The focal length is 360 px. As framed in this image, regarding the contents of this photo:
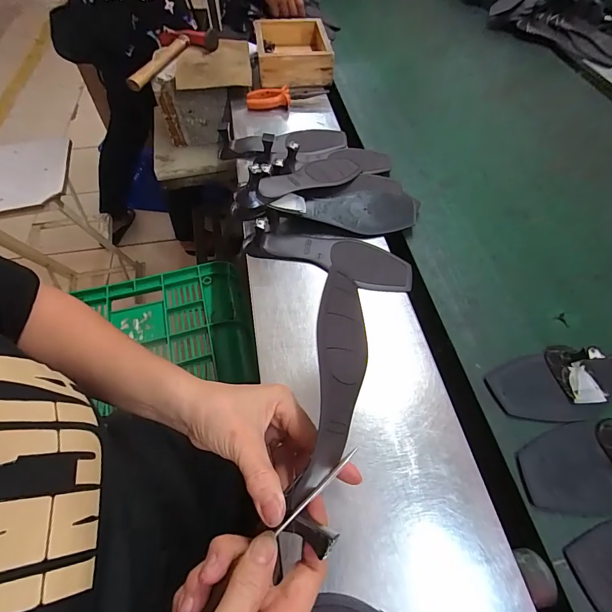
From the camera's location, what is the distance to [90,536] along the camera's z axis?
0.638 feet

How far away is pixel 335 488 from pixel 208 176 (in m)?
0.730

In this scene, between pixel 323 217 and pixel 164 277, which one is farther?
pixel 164 277

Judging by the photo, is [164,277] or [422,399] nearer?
[422,399]

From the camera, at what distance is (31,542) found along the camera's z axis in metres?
0.172

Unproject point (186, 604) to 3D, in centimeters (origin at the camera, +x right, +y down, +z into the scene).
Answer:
(-7.3, 18.2, 21.9)

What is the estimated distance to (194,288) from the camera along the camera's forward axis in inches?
29.63

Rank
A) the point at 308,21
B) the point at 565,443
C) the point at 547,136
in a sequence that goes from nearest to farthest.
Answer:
the point at 565,443, the point at 547,136, the point at 308,21

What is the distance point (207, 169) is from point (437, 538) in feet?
2.614

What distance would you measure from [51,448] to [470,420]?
0.389 m

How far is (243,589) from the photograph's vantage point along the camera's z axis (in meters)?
0.211

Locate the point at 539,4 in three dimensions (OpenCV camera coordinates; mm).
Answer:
(608, -783, 936)

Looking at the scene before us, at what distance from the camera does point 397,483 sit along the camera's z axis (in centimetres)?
34.0

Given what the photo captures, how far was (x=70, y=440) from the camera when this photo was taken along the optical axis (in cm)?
20.2

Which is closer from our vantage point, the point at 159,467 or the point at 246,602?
the point at 246,602

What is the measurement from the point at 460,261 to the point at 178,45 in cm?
75.5

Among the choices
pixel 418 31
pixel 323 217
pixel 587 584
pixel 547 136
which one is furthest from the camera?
pixel 418 31

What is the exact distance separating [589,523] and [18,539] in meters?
0.441

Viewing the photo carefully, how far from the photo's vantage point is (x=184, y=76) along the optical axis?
29.00 inches

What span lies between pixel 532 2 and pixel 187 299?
116.6 cm

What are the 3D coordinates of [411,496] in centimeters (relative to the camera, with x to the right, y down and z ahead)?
(9.8, 17.6, 33.4)

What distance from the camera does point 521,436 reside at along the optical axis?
0.380 metres

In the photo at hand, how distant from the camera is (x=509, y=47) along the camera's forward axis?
3.003ft
